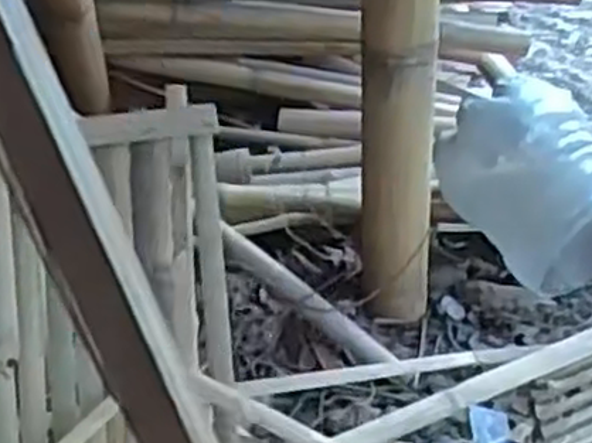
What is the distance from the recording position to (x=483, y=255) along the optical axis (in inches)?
63.07

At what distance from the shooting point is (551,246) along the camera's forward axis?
1487 mm

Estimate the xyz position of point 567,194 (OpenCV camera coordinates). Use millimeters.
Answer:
(397, -39, 1470)

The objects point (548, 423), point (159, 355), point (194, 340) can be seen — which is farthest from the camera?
point (548, 423)

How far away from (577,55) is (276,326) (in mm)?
1394

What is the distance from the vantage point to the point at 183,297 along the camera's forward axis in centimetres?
112.8

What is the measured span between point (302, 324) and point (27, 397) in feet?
1.50

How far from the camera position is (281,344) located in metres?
1.41

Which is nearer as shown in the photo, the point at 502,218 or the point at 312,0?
the point at 502,218

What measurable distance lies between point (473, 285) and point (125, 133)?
26.44 inches

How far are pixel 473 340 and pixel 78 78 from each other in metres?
0.80

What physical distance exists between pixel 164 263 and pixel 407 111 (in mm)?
409

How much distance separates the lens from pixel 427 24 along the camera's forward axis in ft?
4.20

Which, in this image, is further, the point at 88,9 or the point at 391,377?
the point at 88,9

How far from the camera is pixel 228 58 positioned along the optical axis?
1850 mm

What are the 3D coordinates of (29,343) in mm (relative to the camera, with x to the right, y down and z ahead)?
(-306, 139, 1116)

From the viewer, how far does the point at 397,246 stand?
1.40 metres

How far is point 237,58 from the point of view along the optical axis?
1.86m

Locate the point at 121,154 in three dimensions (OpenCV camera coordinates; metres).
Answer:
(-0.196, -0.074, 1.106)

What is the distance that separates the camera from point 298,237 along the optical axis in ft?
5.03

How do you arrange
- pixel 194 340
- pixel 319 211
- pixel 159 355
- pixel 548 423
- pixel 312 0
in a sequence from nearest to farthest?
pixel 159 355
pixel 194 340
pixel 548 423
pixel 319 211
pixel 312 0

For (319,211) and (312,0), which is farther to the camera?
(312,0)

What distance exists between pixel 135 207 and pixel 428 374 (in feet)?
1.71
